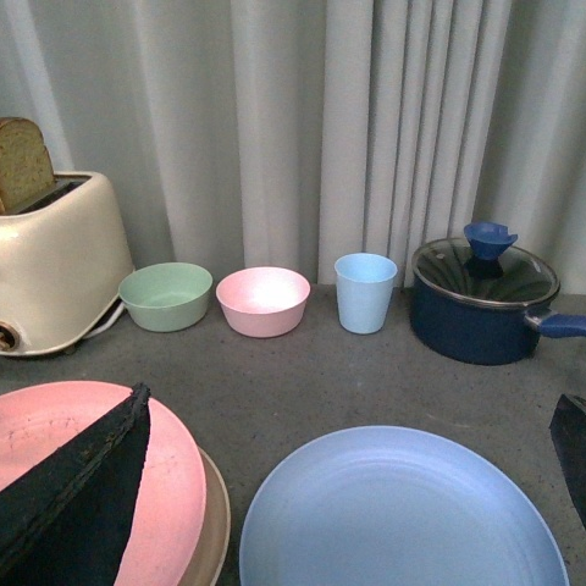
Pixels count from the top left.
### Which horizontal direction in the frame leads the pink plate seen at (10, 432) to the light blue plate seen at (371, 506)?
right

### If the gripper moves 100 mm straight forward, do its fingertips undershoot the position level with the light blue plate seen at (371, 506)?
yep

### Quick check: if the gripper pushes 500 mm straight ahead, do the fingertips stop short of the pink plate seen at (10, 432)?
nope

